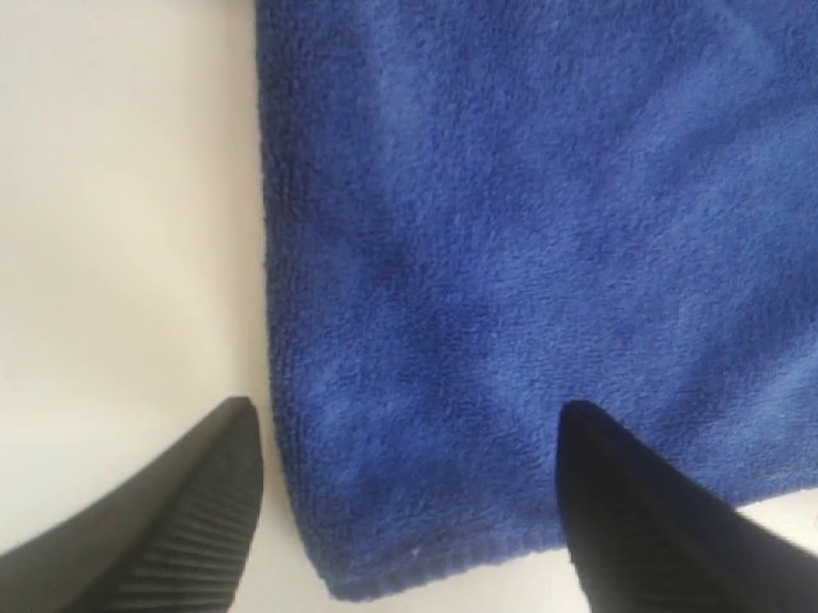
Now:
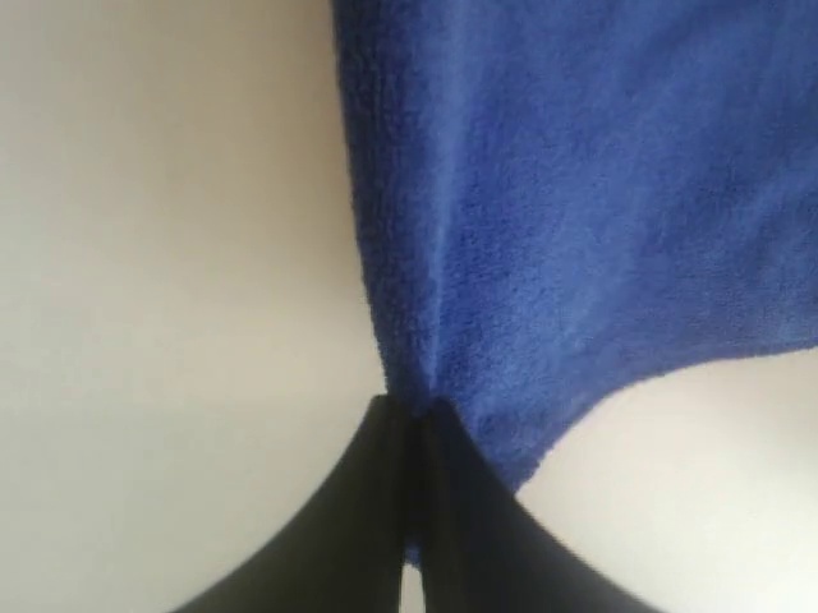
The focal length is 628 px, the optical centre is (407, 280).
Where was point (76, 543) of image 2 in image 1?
out of view
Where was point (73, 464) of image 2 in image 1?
out of view
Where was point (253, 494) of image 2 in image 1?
out of view
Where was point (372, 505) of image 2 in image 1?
on the gripper
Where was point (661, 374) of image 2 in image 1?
hidden
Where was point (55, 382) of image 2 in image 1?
out of view
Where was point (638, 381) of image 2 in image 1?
hidden
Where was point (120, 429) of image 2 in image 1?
out of view
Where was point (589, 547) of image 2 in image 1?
out of view
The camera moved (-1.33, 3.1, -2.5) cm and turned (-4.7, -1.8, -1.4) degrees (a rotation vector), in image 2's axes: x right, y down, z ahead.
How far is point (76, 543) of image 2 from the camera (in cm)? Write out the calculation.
In image 1: out of view, so can't triangulate
Estimated depth ≈ 16.7 cm
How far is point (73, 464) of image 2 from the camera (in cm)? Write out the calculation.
In image 1: out of view, so can't triangulate
Estimated depth ≈ 16.1 cm
